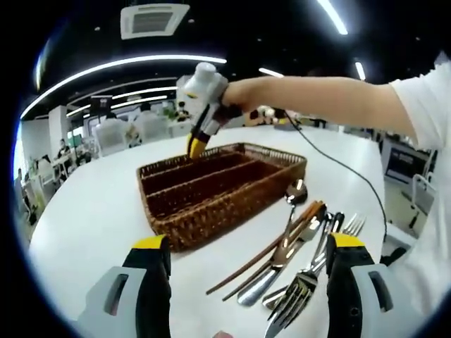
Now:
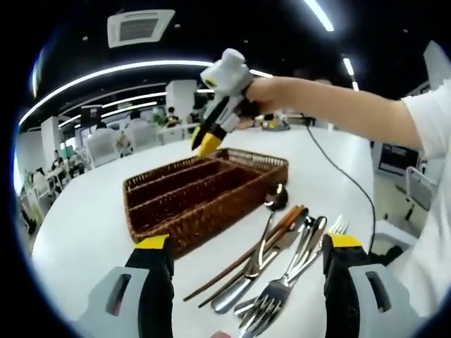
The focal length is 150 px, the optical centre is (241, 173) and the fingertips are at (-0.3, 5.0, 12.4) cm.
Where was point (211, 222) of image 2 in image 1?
[234, 212]
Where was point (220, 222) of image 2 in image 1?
[244, 212]
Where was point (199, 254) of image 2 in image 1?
[223, 243]
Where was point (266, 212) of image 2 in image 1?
[287, 205]
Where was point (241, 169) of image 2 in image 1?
[261, 162]
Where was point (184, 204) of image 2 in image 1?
[204, 194]
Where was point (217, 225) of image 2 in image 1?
[241, 215]
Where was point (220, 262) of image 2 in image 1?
[246, 252]
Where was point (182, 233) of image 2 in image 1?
[206, 222]
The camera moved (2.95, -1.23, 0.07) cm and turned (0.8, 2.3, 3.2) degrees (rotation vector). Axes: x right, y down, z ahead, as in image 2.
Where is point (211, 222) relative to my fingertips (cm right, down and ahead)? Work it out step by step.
In image 1: (234, 212)
Lens distortion: too large to triangulate
Depth by eye ≈ 20.3 cm
Right of the camera ≈ -4.4 cm
Down from the camera ≈ 7.0 cm
From the fingertips = (right, down, depth) - fingertips = (-4.4, 7.0, 20.3) - (-0.3, 5.0, 12.4) = (-4.1, 2.0, 7.9) cm
Between the fingers? no
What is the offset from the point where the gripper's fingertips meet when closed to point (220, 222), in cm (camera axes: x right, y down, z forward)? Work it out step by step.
In image 1: (244, 212)
Lens distortion: too large to triangulate
Depth by eye ≈ 21.6 cm
Right of the camera ≈ -3.3 cm
Down from the camera ≈ 7.3 cm
From the fingertips = (right, down, depth) - fingertips = (-3.3, 7.3, 21.6) - (-0.3, 5.0, 12.4) = (-3.0, 2.3, 9.2) cm
Between the fingers? no
